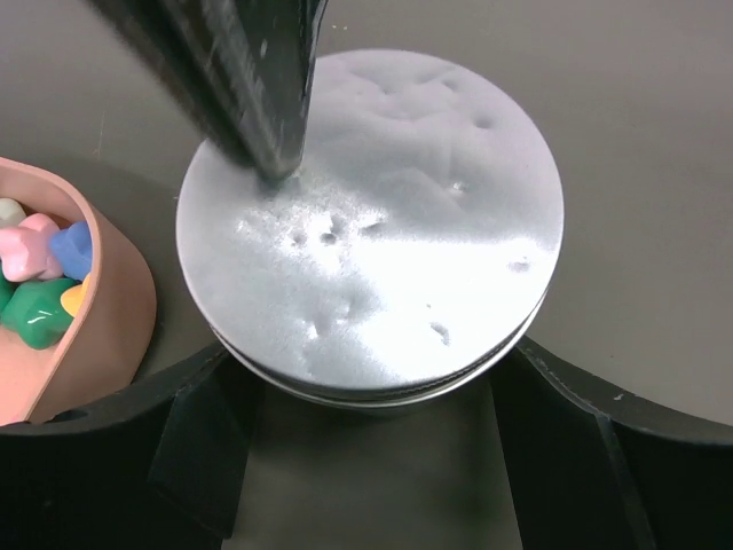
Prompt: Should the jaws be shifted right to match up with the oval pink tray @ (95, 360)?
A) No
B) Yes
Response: A

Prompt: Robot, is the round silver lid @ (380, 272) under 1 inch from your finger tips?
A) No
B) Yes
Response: A

